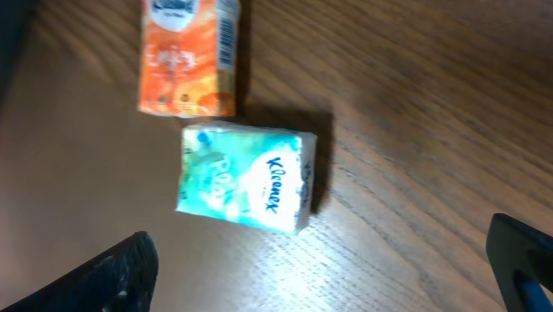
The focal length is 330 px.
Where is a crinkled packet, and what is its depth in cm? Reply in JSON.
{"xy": [190, 10], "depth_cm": 18.2}
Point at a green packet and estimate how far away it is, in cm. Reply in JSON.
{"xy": [248, 163], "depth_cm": 16.6}
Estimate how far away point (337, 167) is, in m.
0.186
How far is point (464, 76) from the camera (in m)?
0.164
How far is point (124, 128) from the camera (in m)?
0.232
